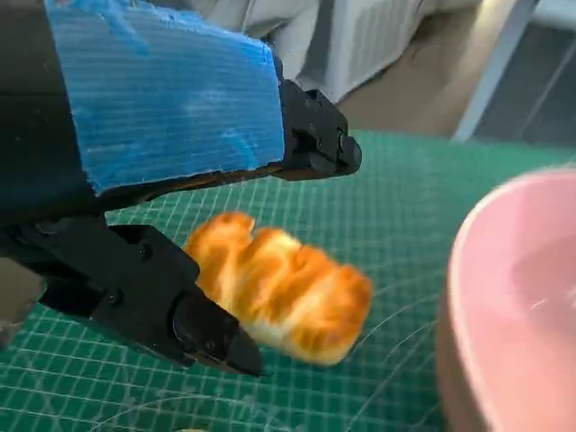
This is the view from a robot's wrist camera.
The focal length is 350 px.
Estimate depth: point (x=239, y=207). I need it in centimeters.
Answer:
about 28.1 cm
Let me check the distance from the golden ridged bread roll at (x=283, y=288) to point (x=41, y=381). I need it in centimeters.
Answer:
about 14.2 cm
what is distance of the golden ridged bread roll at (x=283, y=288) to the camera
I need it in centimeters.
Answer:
about 18.8 cm
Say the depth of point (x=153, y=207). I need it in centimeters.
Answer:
about 27.7 cm
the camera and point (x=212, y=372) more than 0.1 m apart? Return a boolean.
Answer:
true
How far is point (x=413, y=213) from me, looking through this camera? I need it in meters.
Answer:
about 0.282 m
